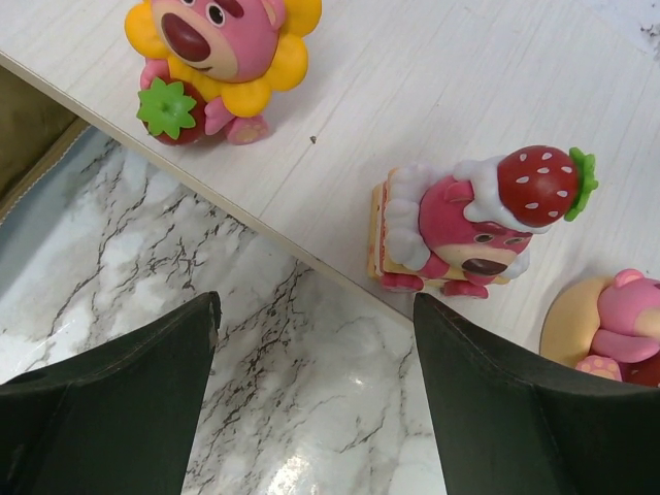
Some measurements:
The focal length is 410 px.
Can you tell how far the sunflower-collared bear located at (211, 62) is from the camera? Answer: ~11.2 centimeters
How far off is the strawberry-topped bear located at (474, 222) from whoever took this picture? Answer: ~11.1 centimeters
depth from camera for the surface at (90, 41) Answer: ~14.5 centimeters
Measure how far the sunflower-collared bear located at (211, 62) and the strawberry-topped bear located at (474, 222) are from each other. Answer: ~8.6 centimeters
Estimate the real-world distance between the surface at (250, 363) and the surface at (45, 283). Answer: ~10.1 centimeters
